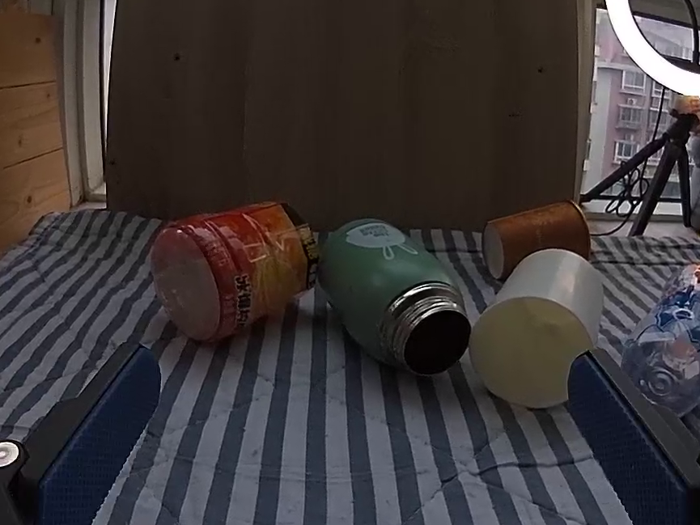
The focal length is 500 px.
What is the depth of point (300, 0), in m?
0.52
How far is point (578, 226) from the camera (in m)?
0.42
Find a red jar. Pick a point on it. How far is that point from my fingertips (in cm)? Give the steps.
Where the fingertips would meet: at (364, 329), depth ≈ 13.1 cm
Red jar: at (234, 273), depth ≈ 29.9 cm
Ahead = object depth − fingertip depth = 29.9 − 13.1 = 16.8 cm
Right of the fingertips ≈ -8.1 cm
Down from the fingertips ≈ 1.0 cm
Distance = √(ahead² + right² + down²) = √(16.8² + (-8.1)² + 1.0²) = 18.7 cm
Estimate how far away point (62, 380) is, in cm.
25.3
